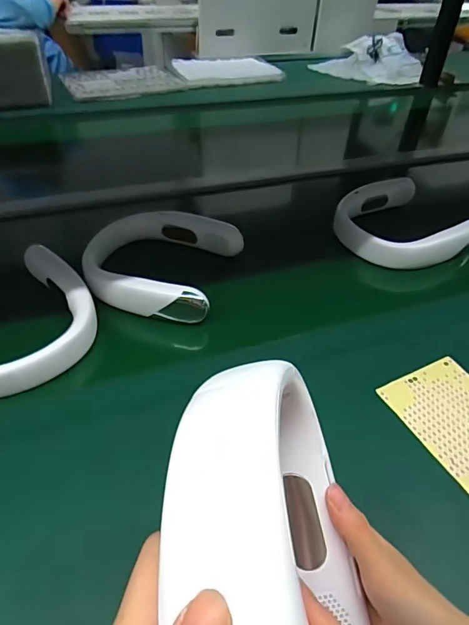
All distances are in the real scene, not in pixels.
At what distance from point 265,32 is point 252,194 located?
68.2 centimetres

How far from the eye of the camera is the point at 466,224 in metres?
0.672

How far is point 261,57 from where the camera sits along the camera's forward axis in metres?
1.509

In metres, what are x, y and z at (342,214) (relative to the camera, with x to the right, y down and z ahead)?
(0.177, -0.162, 0.708)

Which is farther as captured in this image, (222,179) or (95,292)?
(222,179)

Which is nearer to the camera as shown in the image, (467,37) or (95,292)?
(95,292)

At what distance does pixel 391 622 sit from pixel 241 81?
1.399 meters

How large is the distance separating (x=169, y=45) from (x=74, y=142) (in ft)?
2.860

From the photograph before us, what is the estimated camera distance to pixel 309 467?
0.273 meters

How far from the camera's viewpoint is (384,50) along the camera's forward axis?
1.414 m

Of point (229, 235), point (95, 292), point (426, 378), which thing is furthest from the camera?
point (229, 235)

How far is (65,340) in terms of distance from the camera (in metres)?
0.493

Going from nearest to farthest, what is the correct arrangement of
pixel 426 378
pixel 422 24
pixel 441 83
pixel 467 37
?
1. pixel 426 378
2. pixel 441 83
3. pixel 422 24
4. pixel 467 37

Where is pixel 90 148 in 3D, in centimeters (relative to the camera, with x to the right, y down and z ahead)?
(-50.2, -57.5, 150.9)

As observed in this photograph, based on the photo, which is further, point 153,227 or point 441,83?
point 441,83

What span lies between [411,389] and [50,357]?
1.328ft

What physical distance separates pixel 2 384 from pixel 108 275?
187mm

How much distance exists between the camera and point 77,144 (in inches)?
58.00

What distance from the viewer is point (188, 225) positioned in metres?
0.662

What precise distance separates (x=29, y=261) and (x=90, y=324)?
14.1cm

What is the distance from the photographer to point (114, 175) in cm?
162.5

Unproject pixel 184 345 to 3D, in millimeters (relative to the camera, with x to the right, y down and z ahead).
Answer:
(-66, 43, 567)

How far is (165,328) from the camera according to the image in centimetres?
56.8
